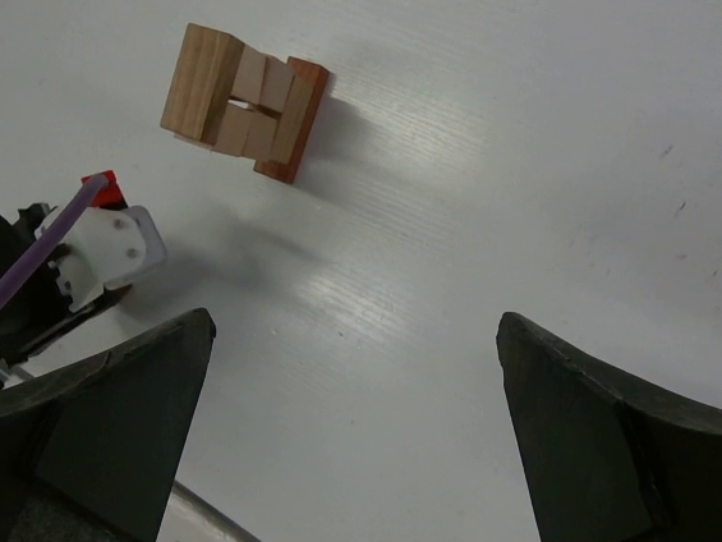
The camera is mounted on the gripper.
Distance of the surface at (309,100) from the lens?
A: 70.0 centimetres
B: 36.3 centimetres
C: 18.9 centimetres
B: 36.3 centimetres
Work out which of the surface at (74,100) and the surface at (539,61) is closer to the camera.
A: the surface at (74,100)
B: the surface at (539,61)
B: the surface at (539,61)
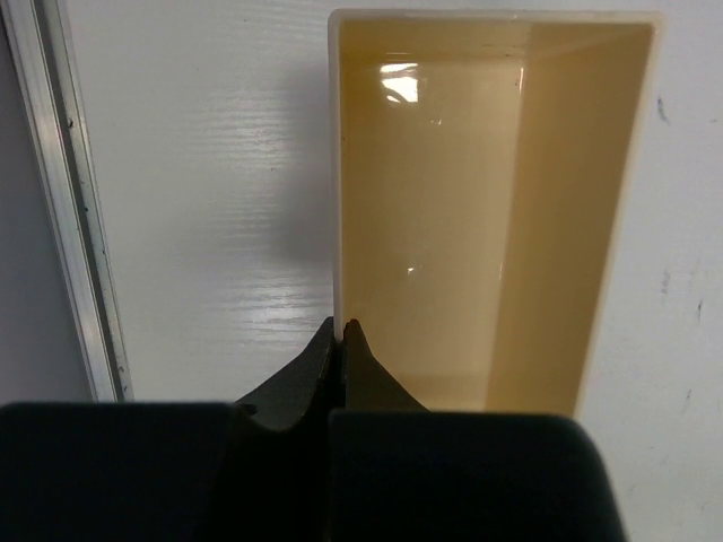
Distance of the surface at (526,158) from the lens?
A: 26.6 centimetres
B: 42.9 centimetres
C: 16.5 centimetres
C: 16.5 centimetres
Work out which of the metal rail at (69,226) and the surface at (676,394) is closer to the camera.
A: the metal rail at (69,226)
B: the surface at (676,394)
A: the metal rail at (69,226)
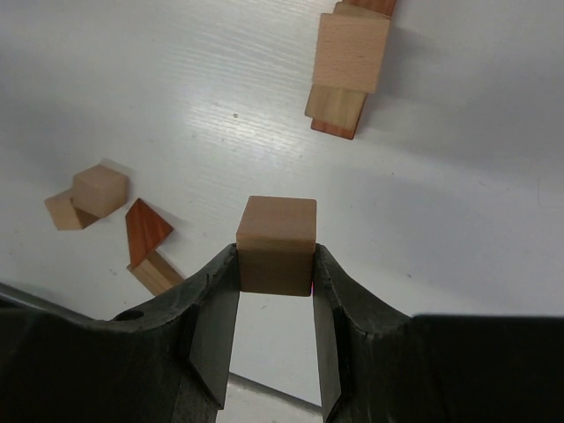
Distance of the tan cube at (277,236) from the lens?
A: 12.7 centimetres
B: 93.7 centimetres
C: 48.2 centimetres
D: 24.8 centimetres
A: 12.7 centimetres
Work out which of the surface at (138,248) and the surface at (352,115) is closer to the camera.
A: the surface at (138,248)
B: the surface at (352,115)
B: the surface at (352,115)
